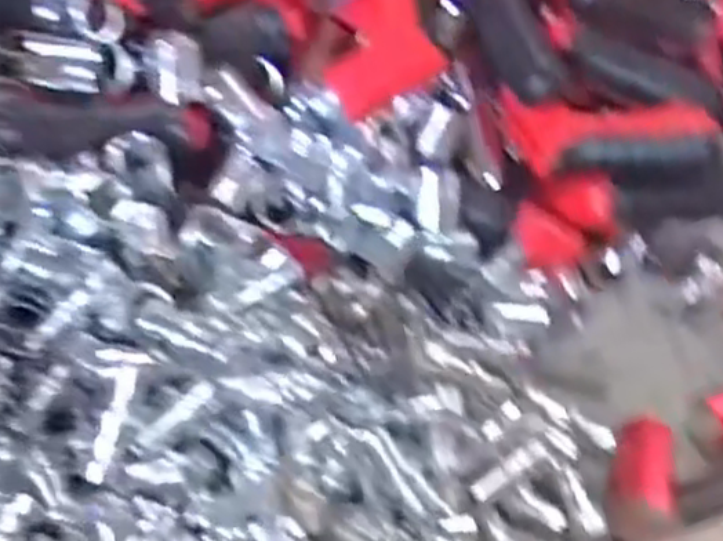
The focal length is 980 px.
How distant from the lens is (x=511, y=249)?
1.864 feet

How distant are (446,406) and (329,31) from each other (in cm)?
28.3

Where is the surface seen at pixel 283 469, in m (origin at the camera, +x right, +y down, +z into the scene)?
(-0.034, 0.086, 0.420)

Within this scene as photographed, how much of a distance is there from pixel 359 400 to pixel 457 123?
0.236m

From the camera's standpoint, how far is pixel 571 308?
0.581 m

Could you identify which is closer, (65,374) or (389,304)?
(65,374)

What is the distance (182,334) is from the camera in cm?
43.1

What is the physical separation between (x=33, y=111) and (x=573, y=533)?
0.341 m

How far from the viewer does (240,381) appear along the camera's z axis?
1.361 ft

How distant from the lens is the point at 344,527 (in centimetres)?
42.5

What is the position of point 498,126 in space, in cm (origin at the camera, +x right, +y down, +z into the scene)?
(8.9, -9.3, 63.5)

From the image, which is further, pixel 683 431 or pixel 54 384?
pixel 683 431

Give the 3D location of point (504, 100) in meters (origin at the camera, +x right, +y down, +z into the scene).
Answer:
(0.091, -0.109, 0.629)

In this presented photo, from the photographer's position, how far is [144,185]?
1.705 ft

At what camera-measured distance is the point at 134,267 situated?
1.626 feet

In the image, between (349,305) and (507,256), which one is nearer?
(349,305)

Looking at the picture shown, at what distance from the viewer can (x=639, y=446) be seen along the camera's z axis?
512 mm

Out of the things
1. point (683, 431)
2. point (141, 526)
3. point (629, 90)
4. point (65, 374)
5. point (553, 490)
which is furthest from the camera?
point (629, 90)

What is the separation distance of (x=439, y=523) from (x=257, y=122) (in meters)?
0.264

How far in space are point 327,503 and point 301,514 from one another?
0.014 m

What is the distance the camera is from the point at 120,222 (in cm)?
48.5

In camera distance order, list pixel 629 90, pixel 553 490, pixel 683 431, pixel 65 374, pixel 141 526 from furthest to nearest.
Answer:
1. pixel 629 90
2. pixel 683 431
3. pixel 553 490
4. pixel 65 374
5. pixel 141 526

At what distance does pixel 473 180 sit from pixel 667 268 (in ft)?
0.488
